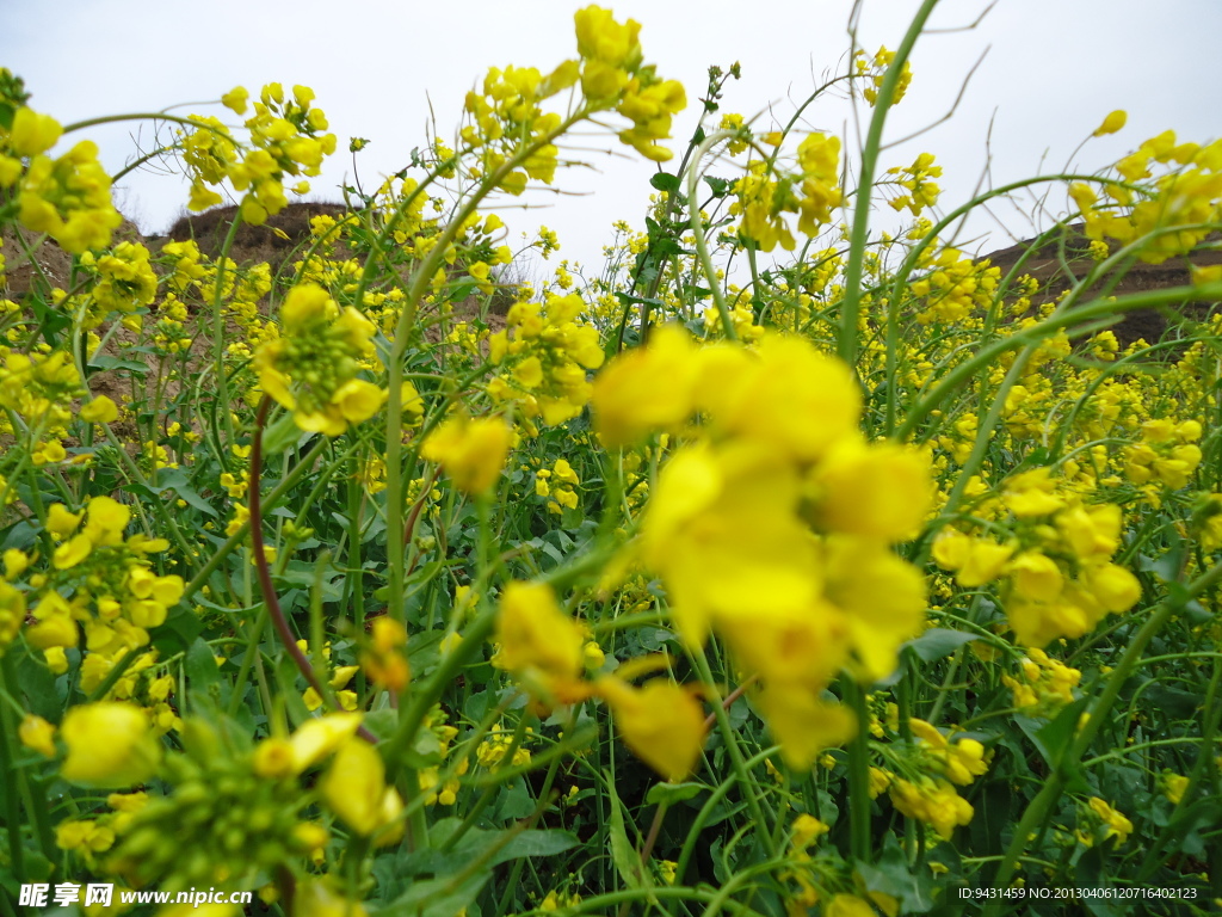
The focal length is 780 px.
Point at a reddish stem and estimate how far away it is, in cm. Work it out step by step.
Location: (265, 571)
Opposite edges: (263, 398), (363, 737)
Apparent span = √((363 − 263)² + (737 − 398)²) = 353 px
Physical span ≈ 9.4 cm
Depth = focal length × physical span ÷ apparent span = 780 × 9.4 ÷ 353 = 20.8 cm
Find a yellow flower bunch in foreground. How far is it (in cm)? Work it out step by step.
Location: (773, 518)
Opposite edges: (674, 327), (851, 731)
Apparent span = √((851 − 674)² + (731 − 327)²) = 441 px
Physical span ≈ 6.7 cm
Depth = focal length × physical span ÷ apparent span = 780 × 6.7 ÷ 441 = 11.9 cm
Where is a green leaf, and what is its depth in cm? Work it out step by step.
Location: (621, 841)
Opposite edges: (606, 773), (633, 887)
Apparent span = √((633 − 606)² + (887 − 773)²) = 117 px
Physical span ≈ 4.1 cm
Depth = focal length × physical span ÷ apparent span = 780 × 4.1 ÷ 117 = 27.3 cm
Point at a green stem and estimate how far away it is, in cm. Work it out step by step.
Location: (701, 232)
Opposite edges: (705, 139), (729, 339)
Apparent span = √((729 − 705)² + (339 − 139)²) = 201 px
Physical span ≈ 6.7 cm
Depth = focal length × physical span ÷ apparent span = 780 × 6.7 ÷ 201 = 26.0 cm
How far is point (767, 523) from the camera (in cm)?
11.6
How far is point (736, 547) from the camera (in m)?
0.116
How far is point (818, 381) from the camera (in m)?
0.118
